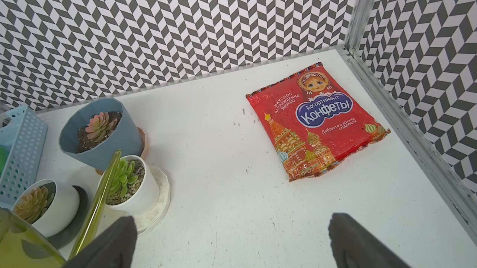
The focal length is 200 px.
Relative to the hand, does the blue pot at pixel (104,146) fall on the left or right?
(a) left
(b) right
(a)
Tell me how far the end effector's fingertips are from the green succulent at pixel (123,176).
(a) 0.631m
(b) 0.336m
(b)
The red candy bag at pixel (313,120) - right of the hand or not?
(a) No
(b) Yes
(b)
Would a 0.61m advance of the TCP along its approach vector fall short of the red candy bag at pixel (313,120)?
(a) No
(b) Yes
(a)
